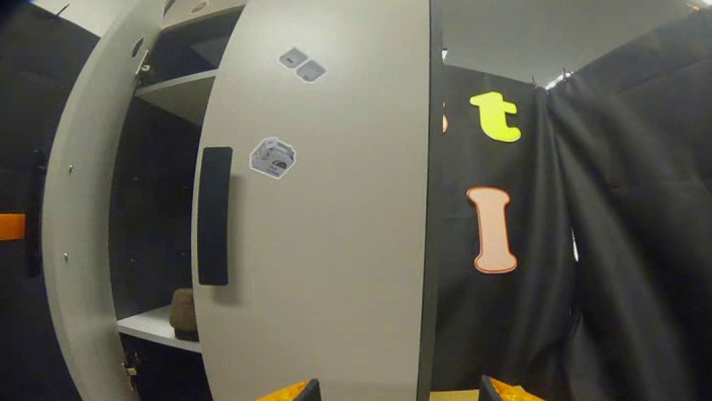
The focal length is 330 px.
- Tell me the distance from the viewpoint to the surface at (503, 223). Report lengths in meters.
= 1.027
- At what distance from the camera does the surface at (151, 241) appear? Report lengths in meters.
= 0.539
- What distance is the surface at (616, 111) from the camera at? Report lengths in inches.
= 30.6
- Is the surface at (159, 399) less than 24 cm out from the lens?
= no
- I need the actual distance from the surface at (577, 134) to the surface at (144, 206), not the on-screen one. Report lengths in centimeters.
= 132.8
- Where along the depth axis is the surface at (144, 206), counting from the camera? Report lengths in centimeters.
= 52.0
